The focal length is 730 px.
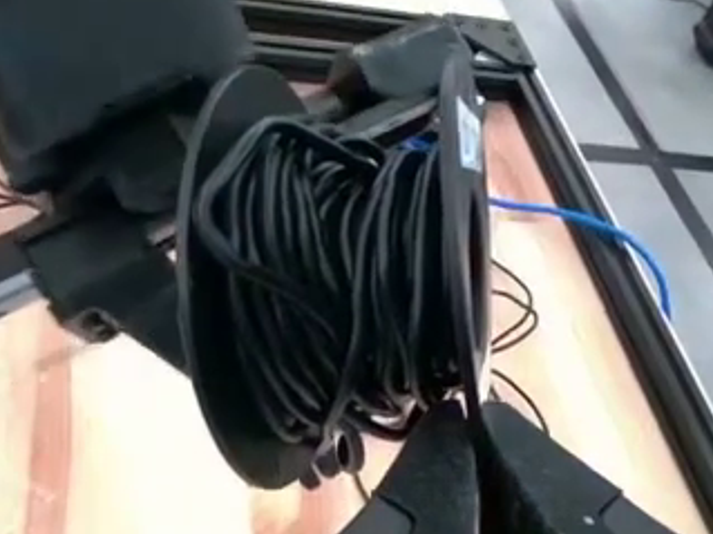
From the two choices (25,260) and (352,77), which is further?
(352,77)

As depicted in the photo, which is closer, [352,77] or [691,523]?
[352,77]

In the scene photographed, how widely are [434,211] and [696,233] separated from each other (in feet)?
6.448

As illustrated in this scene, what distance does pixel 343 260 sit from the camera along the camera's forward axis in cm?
11.1

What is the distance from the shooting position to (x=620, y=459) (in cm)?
37.0

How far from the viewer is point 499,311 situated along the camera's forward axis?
0.421 meters

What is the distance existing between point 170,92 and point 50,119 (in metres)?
0.024

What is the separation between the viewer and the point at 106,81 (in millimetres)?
146

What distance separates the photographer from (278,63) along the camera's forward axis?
51.2 cm

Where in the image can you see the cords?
(340, 284)

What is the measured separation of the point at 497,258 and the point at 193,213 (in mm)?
361

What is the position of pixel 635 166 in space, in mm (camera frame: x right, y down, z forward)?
(790, -284, 1999)

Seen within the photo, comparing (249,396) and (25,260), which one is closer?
(249,396)

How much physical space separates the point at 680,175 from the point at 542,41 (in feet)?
2.133

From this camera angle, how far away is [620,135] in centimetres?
208.2

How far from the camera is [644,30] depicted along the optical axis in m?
2.550

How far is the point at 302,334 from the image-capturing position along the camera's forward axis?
111 mm

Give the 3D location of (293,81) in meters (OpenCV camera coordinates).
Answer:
(-0.043, -0.131, 0.523)
